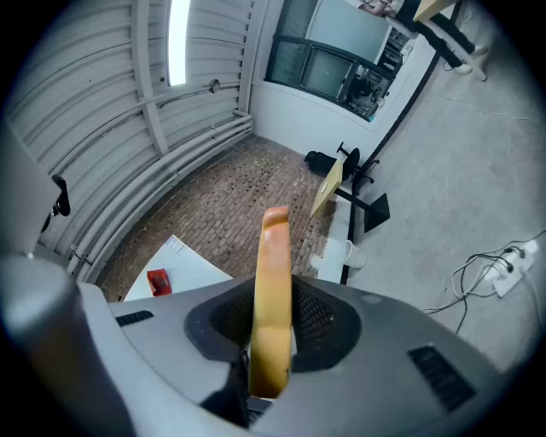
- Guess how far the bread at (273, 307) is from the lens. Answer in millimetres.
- About 78 millimetres.
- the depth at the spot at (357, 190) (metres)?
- About 2.20 metres from the camera.
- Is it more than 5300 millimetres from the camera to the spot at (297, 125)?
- no
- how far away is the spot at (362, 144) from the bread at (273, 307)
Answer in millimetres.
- Close to 2831 millimetres.
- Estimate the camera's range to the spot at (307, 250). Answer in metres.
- The spot at (307, 250) sits about 1.51 metres away.
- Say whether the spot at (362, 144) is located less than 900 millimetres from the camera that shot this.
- no
